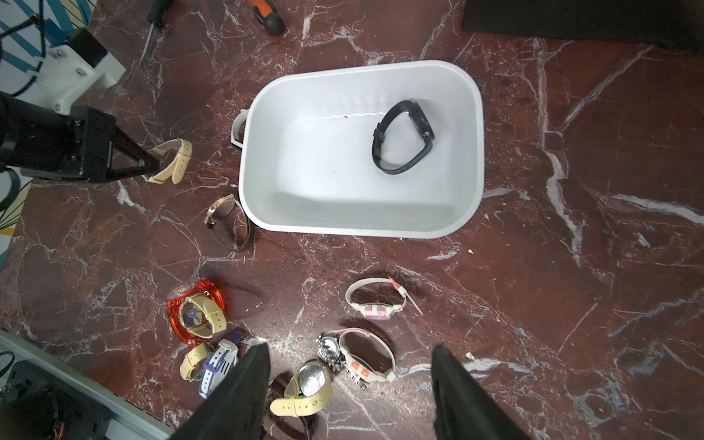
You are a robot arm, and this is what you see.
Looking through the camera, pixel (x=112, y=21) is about 46.5 centimeters away.
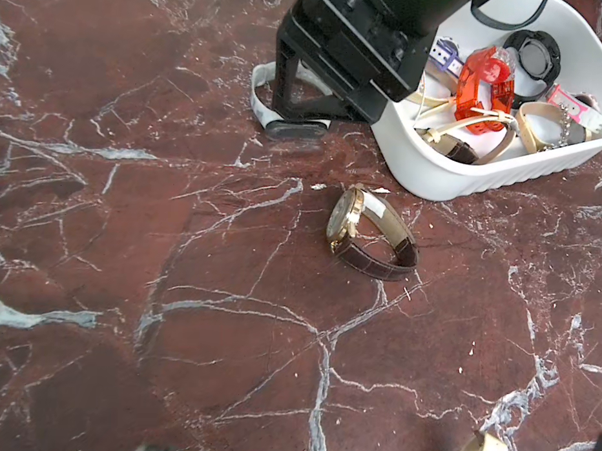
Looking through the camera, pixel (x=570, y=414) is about 28.4 centimeters away.
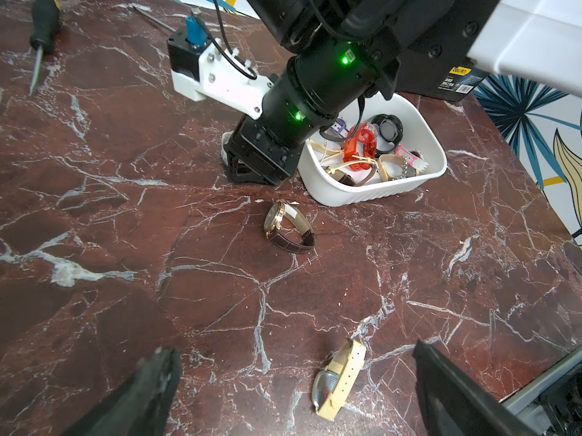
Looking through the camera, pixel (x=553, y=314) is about 40.8 centimeters away.
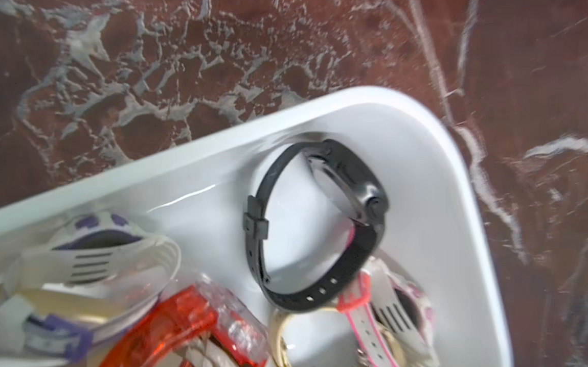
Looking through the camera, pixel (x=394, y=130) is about 15.2 centimeters away.
